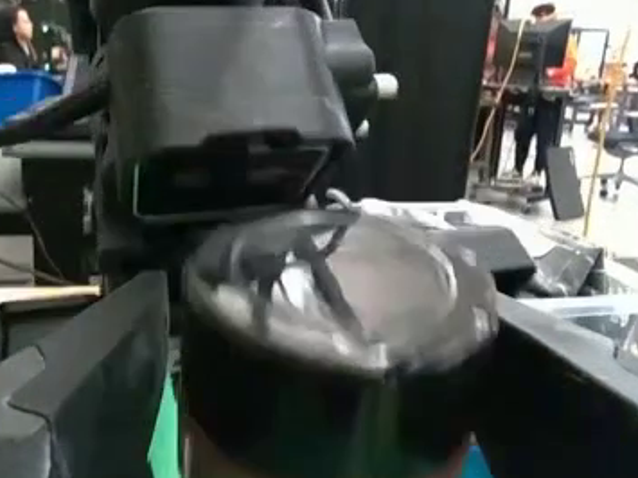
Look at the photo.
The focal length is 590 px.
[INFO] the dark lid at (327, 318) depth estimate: 7.2 centimeters.
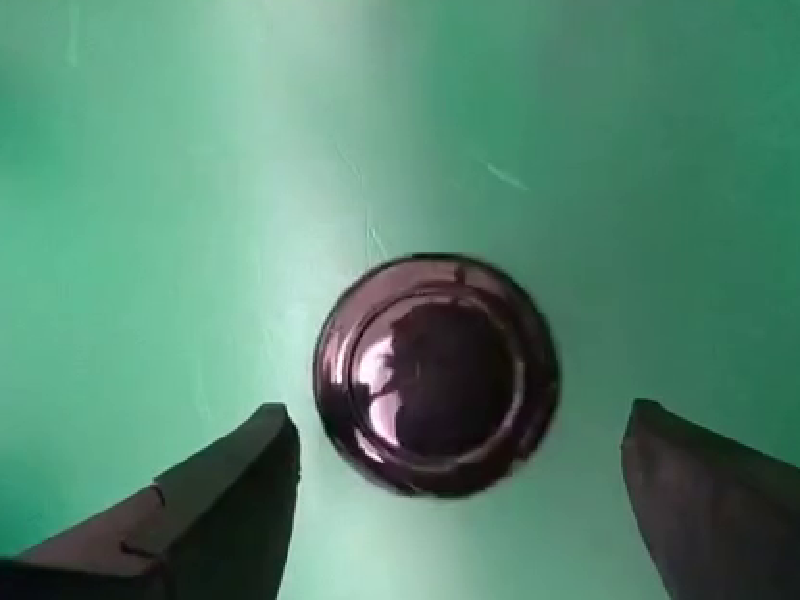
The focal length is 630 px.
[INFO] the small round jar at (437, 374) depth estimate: 11.0 centimeters.
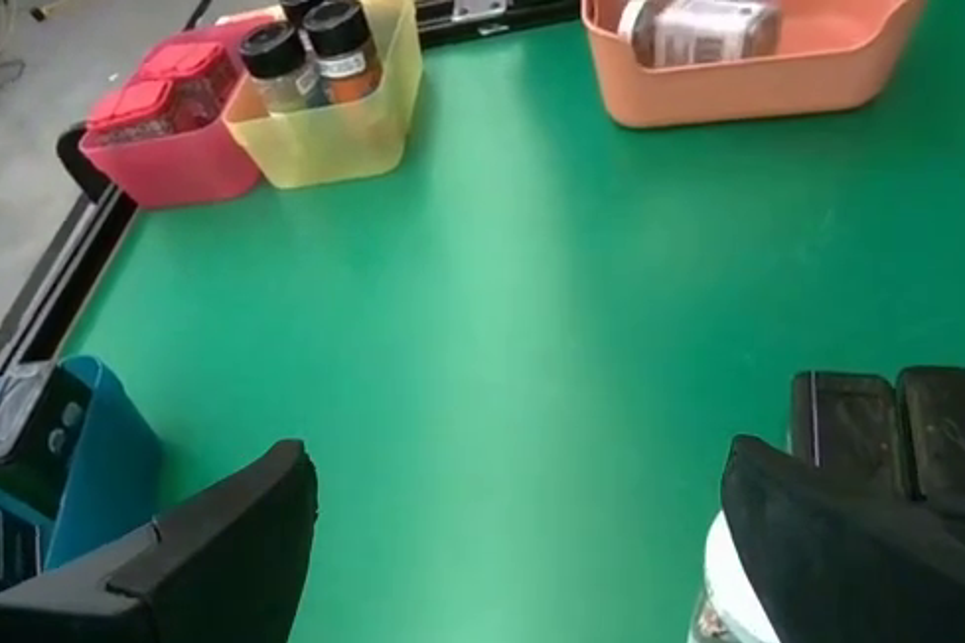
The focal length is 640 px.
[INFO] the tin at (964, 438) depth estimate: 19.5 centimeters.
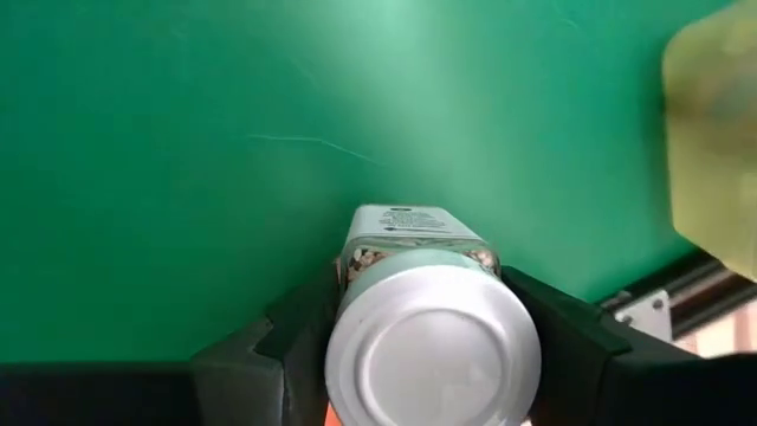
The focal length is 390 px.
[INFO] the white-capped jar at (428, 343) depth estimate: 7.3 centimeters.
